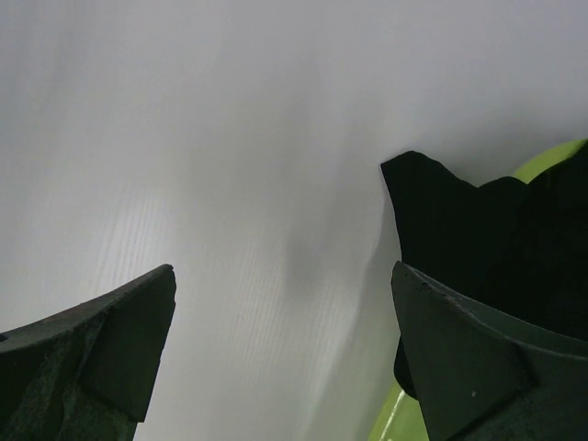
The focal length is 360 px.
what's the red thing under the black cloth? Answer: it's lime green, not red
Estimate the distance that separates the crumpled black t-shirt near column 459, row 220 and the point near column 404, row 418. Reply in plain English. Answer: Straight line: 15.7 cm.
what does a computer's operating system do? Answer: it manages the hardware and lets other programs run.
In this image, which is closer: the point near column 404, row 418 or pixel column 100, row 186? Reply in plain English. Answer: The point near column 404, row 418 is closest.
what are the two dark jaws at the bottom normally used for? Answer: they're used for gripping and picking things up.
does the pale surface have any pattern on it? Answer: faint streaks, mostly plain
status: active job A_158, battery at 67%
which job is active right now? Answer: A_158
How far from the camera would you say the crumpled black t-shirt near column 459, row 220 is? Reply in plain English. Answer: 20.1 cm, roughly.
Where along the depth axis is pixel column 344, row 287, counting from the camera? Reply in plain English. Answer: Approximately 27.6 cm.
